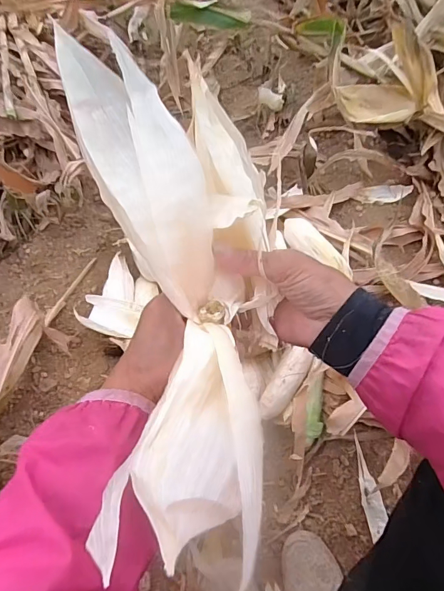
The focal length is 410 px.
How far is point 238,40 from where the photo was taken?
1.60 m

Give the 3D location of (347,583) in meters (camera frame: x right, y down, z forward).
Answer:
(0.153, 0.350, 0.484)

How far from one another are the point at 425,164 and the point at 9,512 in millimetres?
1139

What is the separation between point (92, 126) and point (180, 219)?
0.278 feet

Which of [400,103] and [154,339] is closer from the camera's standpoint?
[154,339]

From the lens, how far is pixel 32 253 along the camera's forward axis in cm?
93.4

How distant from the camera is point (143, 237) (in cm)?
28.3

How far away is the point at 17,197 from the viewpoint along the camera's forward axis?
0.97 metres

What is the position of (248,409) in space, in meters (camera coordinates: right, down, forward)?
(0.014, 0.061, 0.215)

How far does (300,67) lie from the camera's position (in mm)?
1442

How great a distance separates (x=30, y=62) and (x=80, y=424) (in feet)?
5.09

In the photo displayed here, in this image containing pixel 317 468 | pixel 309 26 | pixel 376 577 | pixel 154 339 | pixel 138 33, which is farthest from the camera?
pixel 138 33

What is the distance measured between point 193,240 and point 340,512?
0.55 m

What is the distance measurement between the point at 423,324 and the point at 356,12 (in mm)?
1957

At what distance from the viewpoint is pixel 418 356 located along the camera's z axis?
264 millimetres

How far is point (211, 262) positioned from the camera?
0.31 m

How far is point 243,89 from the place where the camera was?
1443 mm

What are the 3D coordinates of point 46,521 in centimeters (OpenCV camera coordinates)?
(-9.5, 12.3, 22.1)

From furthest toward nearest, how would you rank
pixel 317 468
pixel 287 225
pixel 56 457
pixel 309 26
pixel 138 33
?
pixel 138 33 → pixel 309 26 → pixel 287 225 → pixel 317 468 → pixel 56 457

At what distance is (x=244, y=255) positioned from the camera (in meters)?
0.31

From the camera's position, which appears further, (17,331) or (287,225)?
(287,225)

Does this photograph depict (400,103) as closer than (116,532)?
No

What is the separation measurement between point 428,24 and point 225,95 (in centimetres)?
66.1
